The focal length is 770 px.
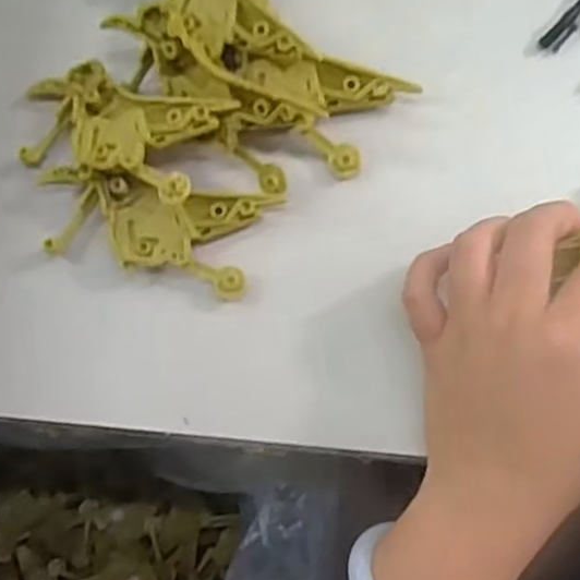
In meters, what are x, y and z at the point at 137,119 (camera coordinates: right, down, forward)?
(-0.063, -0.071, 0.338)

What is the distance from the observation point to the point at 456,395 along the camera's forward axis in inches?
11.11

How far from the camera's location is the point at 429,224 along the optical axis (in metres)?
0.33

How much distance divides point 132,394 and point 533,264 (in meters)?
0.18

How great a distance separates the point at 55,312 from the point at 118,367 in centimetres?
4.0

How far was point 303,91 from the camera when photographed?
0.33 m

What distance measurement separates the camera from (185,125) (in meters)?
0.33

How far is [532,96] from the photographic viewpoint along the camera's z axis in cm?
32.2

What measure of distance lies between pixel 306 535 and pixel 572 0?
29.3 centimetres

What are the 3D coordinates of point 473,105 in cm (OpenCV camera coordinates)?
(7.8, -7.8, 32.7)

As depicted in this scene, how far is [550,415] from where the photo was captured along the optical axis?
0.26m

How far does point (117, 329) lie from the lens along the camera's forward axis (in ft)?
1.15

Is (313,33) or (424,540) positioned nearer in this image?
(424,540)

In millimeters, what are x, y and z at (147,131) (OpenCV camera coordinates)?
(-58, -65, 334)

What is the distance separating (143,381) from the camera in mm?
346

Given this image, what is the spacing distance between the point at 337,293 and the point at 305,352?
0.095 feet

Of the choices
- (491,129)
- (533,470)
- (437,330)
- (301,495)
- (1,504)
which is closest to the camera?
(533,470)

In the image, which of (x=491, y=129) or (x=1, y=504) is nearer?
(x=491, y=129)

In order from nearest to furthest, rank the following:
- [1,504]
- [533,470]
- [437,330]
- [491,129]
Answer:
[533,470], [437,330], [491,129], [1,504]

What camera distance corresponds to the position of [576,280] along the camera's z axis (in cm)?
27.1

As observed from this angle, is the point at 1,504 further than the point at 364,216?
Yes

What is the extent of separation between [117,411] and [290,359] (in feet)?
0.27

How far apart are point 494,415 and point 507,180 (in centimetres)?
10.8
